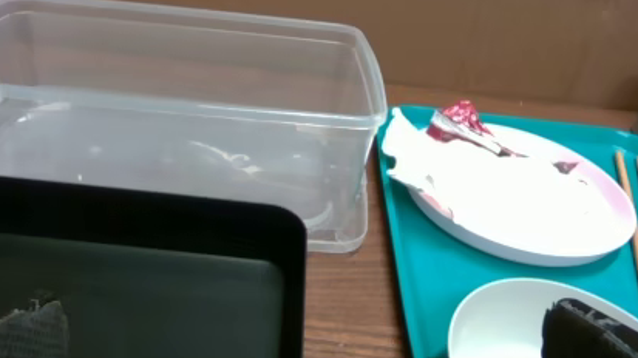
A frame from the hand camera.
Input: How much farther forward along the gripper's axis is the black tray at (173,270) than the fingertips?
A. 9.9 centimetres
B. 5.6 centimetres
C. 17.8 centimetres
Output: C.
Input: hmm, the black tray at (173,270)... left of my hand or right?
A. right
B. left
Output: B.
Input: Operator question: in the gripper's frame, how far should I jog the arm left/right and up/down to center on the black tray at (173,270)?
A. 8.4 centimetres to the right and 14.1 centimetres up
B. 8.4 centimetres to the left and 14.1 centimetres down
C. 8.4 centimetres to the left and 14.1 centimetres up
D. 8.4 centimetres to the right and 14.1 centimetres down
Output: B.
